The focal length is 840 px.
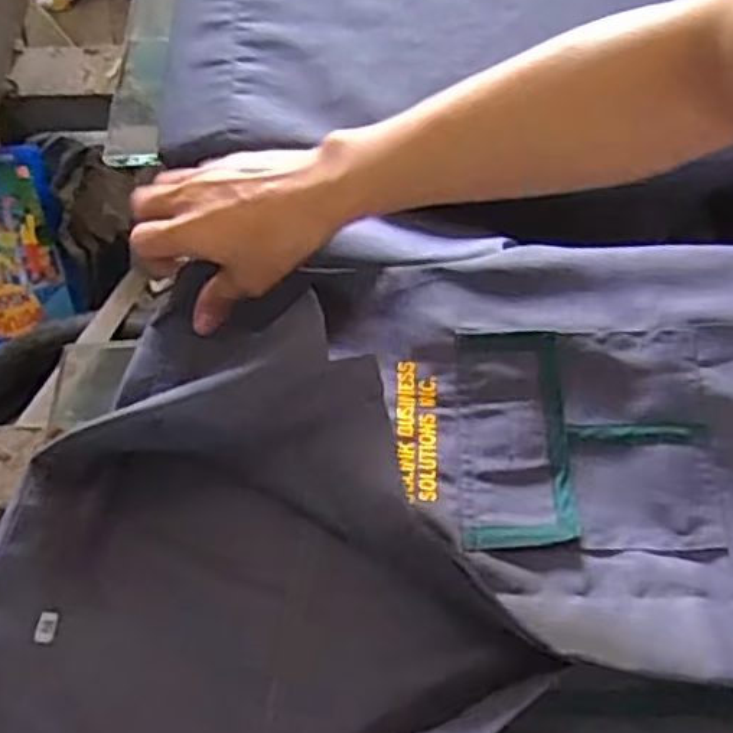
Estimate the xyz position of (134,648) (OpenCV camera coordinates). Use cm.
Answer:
(-11.6, 13.8, 49.6)

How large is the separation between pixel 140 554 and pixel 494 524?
19.3cm

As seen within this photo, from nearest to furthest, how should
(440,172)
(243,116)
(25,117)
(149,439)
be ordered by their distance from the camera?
(440,172) < (149,439) < (243,116) < (25,117)

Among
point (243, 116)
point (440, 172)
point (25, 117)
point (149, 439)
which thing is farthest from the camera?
point (25, 117)

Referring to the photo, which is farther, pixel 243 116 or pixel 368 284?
pixel 243 116

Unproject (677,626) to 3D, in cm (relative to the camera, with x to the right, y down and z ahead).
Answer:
(16.3, 13.0, 45.7)

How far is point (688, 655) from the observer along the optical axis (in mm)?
444

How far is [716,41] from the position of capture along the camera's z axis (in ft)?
1.163

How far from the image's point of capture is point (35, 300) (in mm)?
1264

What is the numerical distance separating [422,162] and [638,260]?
7.18 inches

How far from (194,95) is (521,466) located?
0.365 m

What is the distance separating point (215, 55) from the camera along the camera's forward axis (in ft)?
2.104

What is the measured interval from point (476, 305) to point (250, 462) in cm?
16.6

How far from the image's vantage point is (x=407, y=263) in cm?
55.7

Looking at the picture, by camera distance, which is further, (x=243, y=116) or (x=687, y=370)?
(x=243, y=116)

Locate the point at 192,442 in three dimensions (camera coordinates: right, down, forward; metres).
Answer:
(-0.094, 0.037, 0.508)

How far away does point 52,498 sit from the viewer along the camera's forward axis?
1.589ft

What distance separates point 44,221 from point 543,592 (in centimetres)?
102.1

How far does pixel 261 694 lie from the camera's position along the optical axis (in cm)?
49.3

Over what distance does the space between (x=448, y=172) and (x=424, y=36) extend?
23.0cm

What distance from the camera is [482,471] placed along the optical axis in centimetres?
51.2

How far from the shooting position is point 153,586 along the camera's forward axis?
502 mm

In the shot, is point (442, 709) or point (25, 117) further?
point (25, 117)
